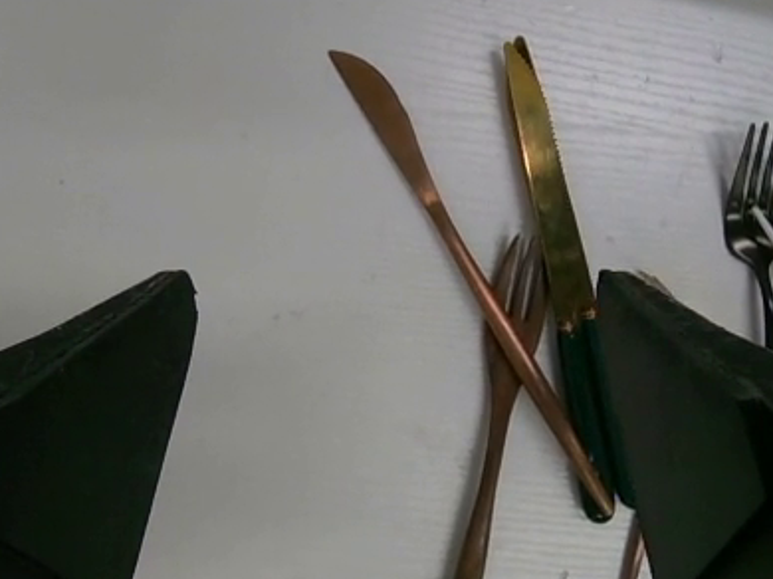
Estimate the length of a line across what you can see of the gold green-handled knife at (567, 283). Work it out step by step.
True size ≈ 18.1 cm
Edge pixels: (519, 38), (605, 478)
Size in pixels = √((605 − 519)² + (478 − 38)²) = 448 px
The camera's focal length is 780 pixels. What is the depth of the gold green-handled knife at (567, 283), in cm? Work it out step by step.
Distance from the camera = focal length × true size ÷ size in pixels = 780 × 18.1 ÷ 448 = 31.5 cm
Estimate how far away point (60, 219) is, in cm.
29.1
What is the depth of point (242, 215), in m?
0.301
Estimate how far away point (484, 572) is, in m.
0.315
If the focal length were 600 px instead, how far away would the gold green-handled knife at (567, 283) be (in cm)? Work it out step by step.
Distance from the camera = focal length × true size ÷ size in pixels = 600 × 18.1 ÷ 448 = 24.2 cm
